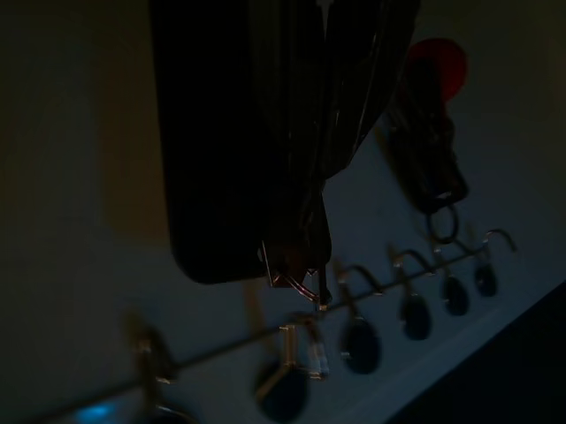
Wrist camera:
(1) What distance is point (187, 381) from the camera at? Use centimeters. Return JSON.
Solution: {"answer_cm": 10.5}
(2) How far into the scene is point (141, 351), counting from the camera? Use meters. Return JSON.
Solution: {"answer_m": 0.102}
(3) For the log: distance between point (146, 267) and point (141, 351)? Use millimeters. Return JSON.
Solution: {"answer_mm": 24}
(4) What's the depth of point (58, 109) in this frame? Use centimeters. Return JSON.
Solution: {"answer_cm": 10.5}
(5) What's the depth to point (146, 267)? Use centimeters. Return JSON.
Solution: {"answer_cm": 10.7}
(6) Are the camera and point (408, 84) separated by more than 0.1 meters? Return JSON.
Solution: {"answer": true}
